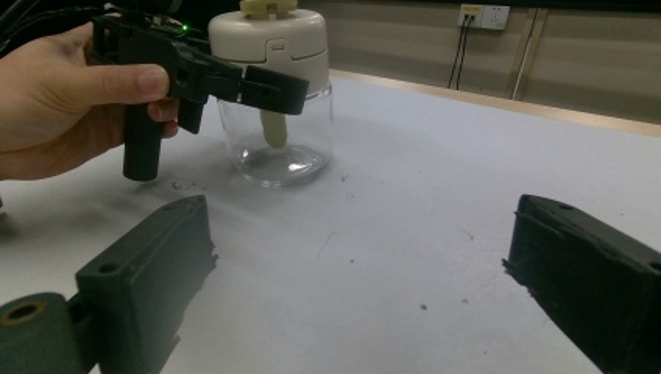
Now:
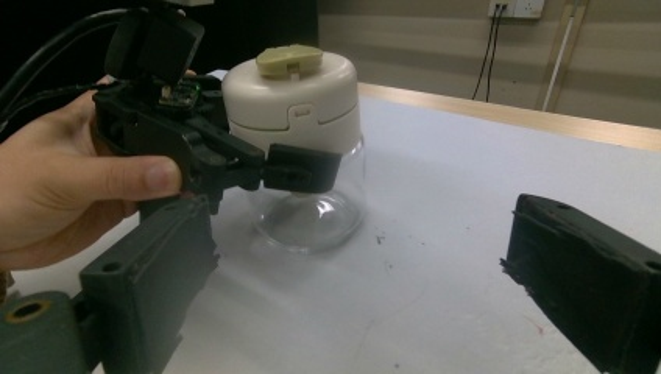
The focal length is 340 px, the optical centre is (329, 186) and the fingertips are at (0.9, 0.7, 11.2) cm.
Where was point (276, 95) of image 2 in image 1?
[256, 30]
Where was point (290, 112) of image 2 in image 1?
[268, 46]
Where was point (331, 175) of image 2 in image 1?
[299, 98]
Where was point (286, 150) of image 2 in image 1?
[261, 70]
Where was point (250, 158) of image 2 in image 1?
[230, 70]
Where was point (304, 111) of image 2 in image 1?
[280, 46]
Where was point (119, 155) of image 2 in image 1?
[113, 65]
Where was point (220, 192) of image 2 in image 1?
[204, 97]
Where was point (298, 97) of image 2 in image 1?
[275, 33]
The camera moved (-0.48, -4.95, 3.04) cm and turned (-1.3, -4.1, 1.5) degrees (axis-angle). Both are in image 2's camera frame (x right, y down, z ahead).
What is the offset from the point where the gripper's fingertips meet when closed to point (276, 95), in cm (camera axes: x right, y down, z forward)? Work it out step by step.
In image 1: (256, 30)
Lens distortion: small
With the camera's turn undone = (256, 30) rotated by (1.3, 4.1, -1.5) degrees = (276, 24)
Disparity in y = 24 - 95 = -71 px
Pixels from centre = 24 - 186 = -162 px
Depth = (focal length * move down - pixels from centre * move ahead) / disparity = (340 * (-4.95) - (-162) * 3.04) / (-71) = (-1683 - (-492.48)) / (-71) = -1190.52 / (-71) = 16.8 cm
Right of the camera = (x - centre x) * depth / focal length = (276 - 329) * 16.8 / 340 = -2.6 cm
Down from the camera = (y - centre y) * depth / focal length = (95 - 186) * 16.8 / 340 = -4.5 cm
Offset = (right, down, depth) - fingertips = (-2.6, -4.5, 16.8) - (0.9, 0.7, 11.2) = (-3.5, -5.2, 5.6) cm
Is that point where the fingertips would close? no
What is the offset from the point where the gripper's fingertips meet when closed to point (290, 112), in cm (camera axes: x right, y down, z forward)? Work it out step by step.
In image 1: (268, 46)
Lens distortion: small
With the camera's turn undone = (268, 46) rotated by (1.3, 4.1, -1.5) degrees = (289, 40)
Disparity in y = 40 - 112 = -72 px
Pixels from centre = 40 - 186 = -146 px
Depth = (focal length * move down - pixels from centre * move ahead) / disparity = (340 * (-4.95) - (-146) * 3.04) / (-72) = (-1683 - (-443.84)) / (-72) = -1239.16 / (-72) = 17.2 cm
Right of the camera = (x - centre x) * depth / focal length = (290 - 329) * 17.2 / 340 = -2.0 cm
Down from the camera = (y - centre y) * depth / focal length = (112 - 186) * 17.2 / 340 = -3.7 cm
Offset = (right, down, depth) - fingertips = (-2.0, -3.7, 17.2) - (0.9, 0.7, 11.2) = (-2.9, -4.4, 6.0) cm
Is that point where the fingertips would close? no
